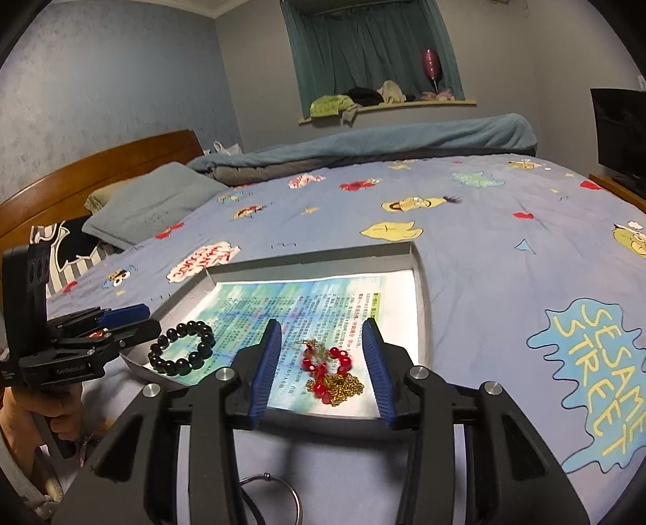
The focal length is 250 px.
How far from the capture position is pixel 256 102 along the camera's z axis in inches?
80.50

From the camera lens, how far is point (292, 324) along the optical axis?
0.780ft

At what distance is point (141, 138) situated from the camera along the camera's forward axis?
118.5 centimetres

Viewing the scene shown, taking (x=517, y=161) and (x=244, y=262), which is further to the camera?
(x=517, y=161)

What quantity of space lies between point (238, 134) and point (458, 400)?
267.3 centimetres

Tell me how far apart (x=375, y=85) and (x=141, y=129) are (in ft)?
7.351

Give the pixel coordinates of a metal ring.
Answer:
[278,502]

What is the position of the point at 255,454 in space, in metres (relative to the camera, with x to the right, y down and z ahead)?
(-0.042, 0.121, 0.120)

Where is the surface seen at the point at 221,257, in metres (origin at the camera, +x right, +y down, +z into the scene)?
(-0.191, -0.009, 0.449)

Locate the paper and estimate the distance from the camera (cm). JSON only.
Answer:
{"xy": [306, 300], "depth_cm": 26.6}

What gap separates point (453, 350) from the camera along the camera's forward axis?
0.157 meters

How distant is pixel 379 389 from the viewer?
83 mm

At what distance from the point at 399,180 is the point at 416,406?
2.245ft

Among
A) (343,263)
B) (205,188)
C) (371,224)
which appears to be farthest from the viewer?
(205,188)

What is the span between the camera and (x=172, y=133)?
1399mm

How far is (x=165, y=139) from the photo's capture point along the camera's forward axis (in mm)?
1335

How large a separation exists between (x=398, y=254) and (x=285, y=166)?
1.020m

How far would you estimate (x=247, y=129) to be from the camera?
2.217 meters

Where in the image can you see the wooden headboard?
[98, 169]

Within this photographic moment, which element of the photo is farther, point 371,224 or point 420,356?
point 371,224
